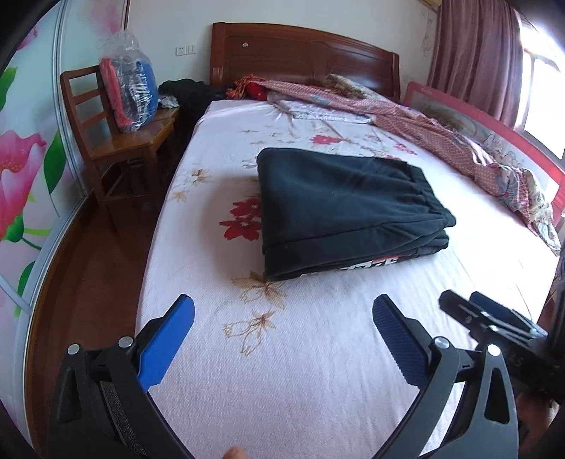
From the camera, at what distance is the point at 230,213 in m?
0.312

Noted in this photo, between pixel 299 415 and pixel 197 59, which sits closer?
pixel 299 415

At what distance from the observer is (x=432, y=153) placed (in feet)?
2.469

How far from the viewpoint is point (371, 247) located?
8.58 inches

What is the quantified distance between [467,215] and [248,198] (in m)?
0.540

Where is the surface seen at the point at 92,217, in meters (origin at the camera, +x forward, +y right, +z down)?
(1.018, -1.204, -0.135)

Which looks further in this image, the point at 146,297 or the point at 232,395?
the point at 146,297

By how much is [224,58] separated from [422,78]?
2184mm

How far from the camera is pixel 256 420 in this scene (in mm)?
128

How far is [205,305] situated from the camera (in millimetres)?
203

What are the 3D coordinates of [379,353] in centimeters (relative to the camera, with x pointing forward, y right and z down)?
(17.7, 9.7, 11.3)

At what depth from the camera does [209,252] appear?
255 millimetres

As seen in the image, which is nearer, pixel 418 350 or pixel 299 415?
pixel 418 350

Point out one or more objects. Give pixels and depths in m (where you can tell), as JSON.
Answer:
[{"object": "wooden headboard", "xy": [300, 57], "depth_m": 1.356}, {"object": "red guard rail", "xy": [495, 125]}, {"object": "floral wardrobe", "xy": [28, 159]}, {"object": "wooden chair", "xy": [117, 141], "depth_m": 0.720}, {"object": "crumpled pink patterned quilt", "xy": [441, 131], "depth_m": 0.748}]

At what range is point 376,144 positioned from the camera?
2.236 ft

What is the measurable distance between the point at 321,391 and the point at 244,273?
14.7 cm

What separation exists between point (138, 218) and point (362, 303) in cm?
124.8

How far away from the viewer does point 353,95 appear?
1199 millimetres
